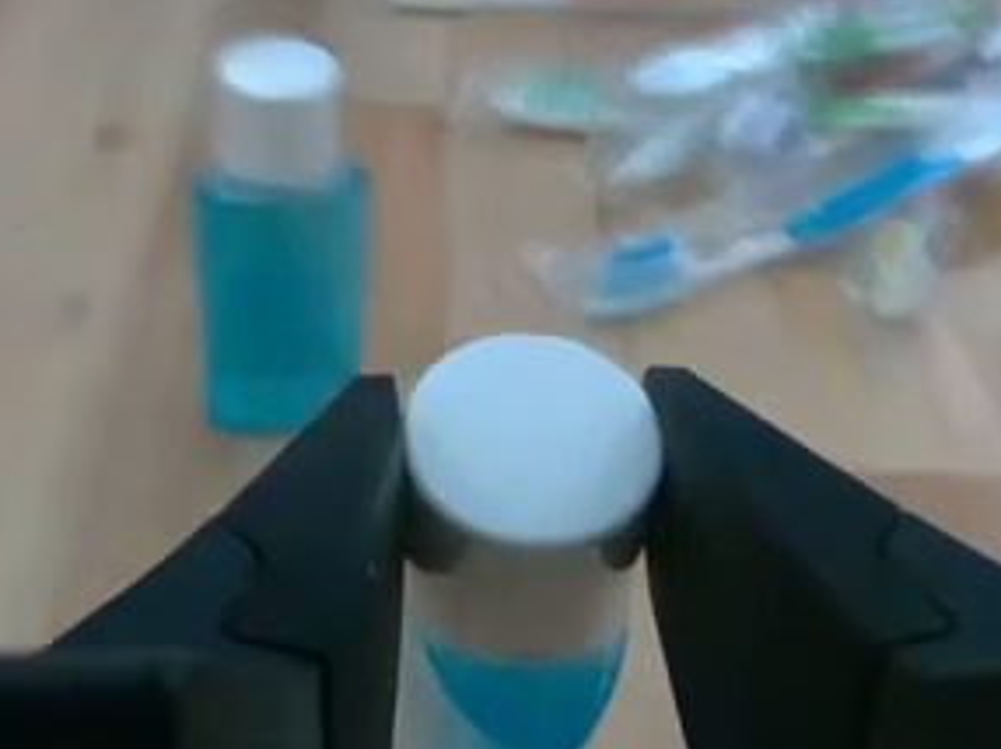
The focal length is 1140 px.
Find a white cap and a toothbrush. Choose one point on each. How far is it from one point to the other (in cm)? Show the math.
White cap: at (271, 71), depth ≈ 21.0 cm
Toothbrush: at (652, 267), depth ≈ 29.6 cm
Difference in the image plane ≈ 9.6 cm
Depth difference = 29.6 − 21.0 = 8.6 cm
Total distance = √(difference in the image plane² + depth difference²) = √(9.6² + 8.6²) = 12.9 cm
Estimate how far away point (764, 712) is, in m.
0.073
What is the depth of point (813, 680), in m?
0.067
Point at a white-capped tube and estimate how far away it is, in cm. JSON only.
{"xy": [537, 456], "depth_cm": 9.3}
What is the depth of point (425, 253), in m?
0.309
